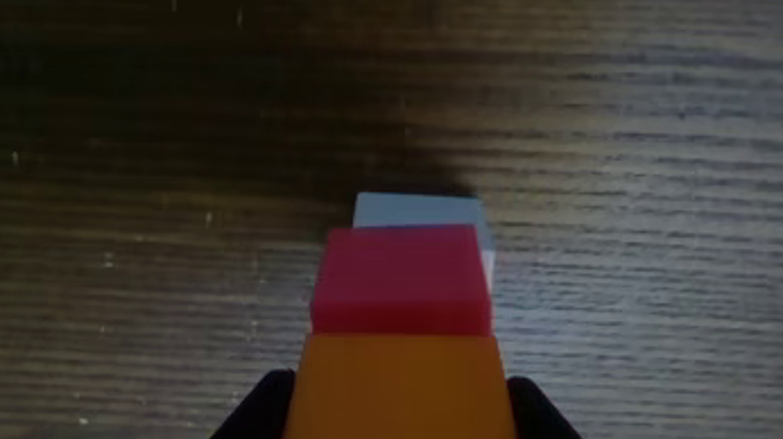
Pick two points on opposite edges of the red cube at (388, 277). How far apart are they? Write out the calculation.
Physical size ≈ 2.4 cm
Edge pixels: (320, 277), (485, 279)
Size in the image = sqrt((485 - 320)^2 + (279 - 277)^2) = 165 px
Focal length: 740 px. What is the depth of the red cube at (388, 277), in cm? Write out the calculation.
Distance from the camera = focal length * physical size / size in the image = 740 * 2.4 / 165 = 10.8 cm
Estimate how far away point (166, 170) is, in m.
0.15
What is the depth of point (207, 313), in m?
0.16
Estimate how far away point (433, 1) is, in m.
0.14
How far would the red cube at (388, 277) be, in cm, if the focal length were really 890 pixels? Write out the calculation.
Distance from the camera = focal length * physical size / size in the image = 890 * 2.4 / 165 = 12.9 cm
